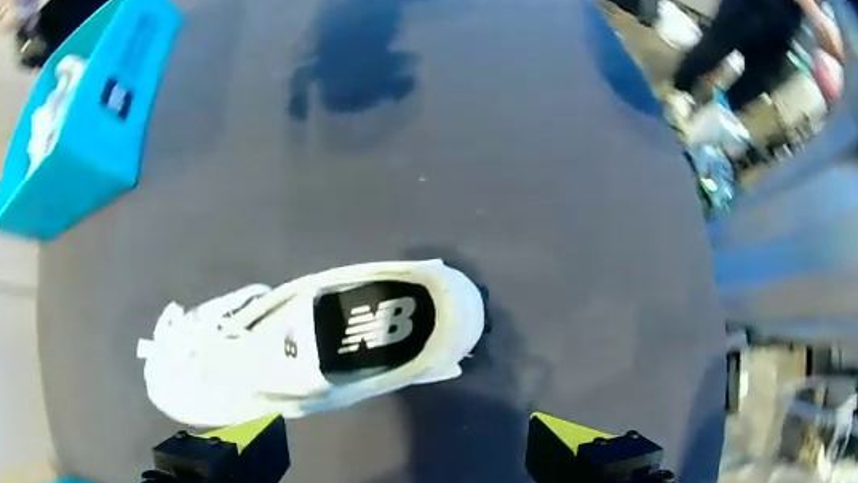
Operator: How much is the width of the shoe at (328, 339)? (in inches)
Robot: 3.0 in wide.
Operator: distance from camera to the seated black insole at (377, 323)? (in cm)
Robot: It's roughly 22.9 cm from the lens.
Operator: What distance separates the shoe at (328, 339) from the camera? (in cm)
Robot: Around 23.0 cm.
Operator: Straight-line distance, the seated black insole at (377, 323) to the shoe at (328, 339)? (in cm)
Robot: Estimated: 3.7 cm.
